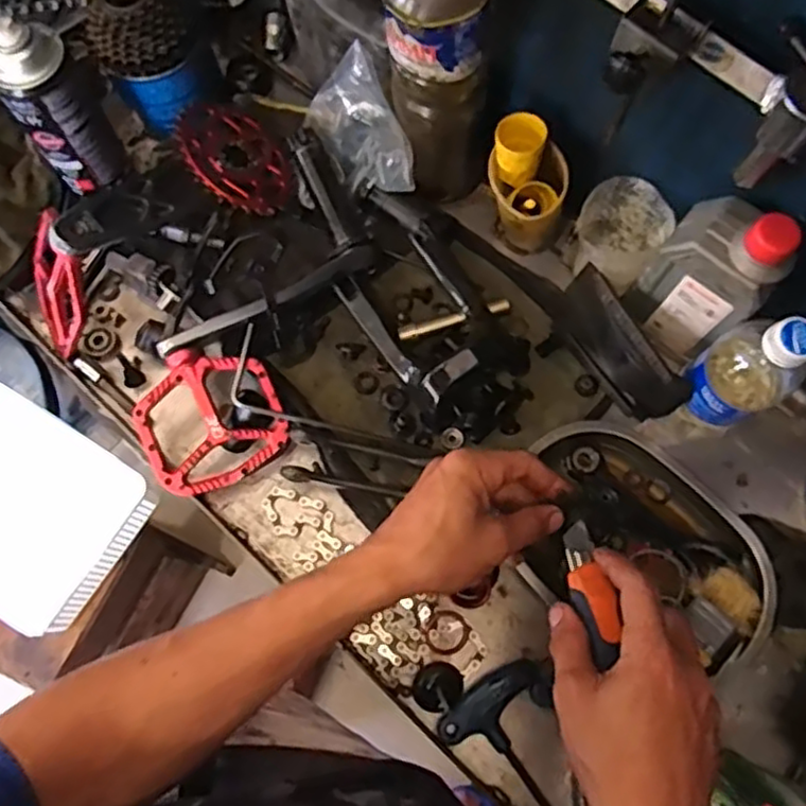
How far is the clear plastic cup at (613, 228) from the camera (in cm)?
59.9
